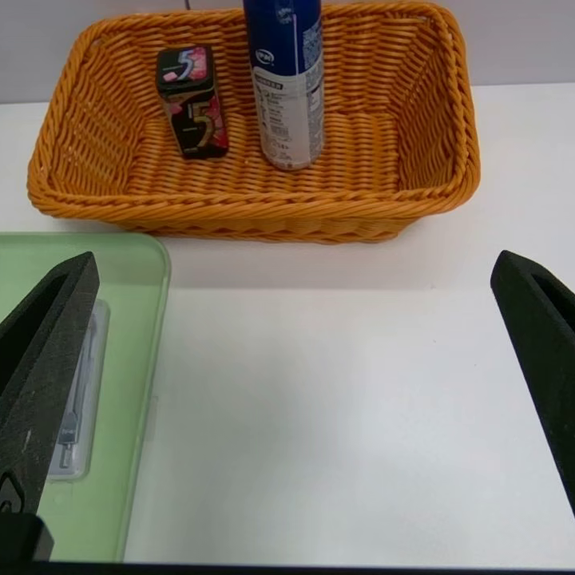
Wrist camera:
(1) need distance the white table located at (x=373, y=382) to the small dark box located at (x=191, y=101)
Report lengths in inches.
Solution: It comes to 9.4 inches.
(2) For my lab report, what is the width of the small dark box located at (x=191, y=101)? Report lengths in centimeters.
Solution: 4.0 centimeters
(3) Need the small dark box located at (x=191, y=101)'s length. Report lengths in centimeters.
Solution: That's around 8.7 centimeters.
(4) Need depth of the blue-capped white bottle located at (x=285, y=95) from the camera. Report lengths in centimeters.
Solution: The depth is 34.7 centimeters.
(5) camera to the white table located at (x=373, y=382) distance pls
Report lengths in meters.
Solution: 0.343 meters, roughly.
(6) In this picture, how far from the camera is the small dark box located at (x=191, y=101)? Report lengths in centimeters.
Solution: Roughly 38.2 centimeters from the viewpoint.
